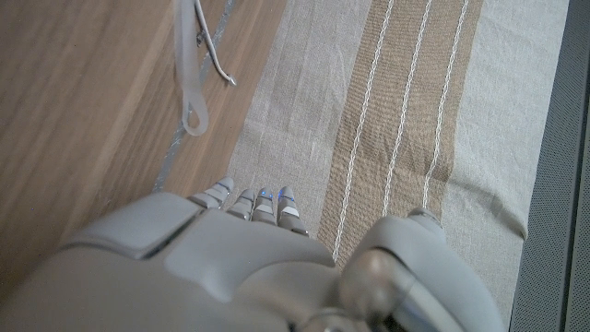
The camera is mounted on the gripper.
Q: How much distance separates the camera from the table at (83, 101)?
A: 0.119 metres.
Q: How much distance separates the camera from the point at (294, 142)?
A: 0.517 metres.
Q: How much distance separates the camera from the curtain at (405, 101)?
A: 0.558 metres.
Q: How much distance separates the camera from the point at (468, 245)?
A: 0.551 metres.
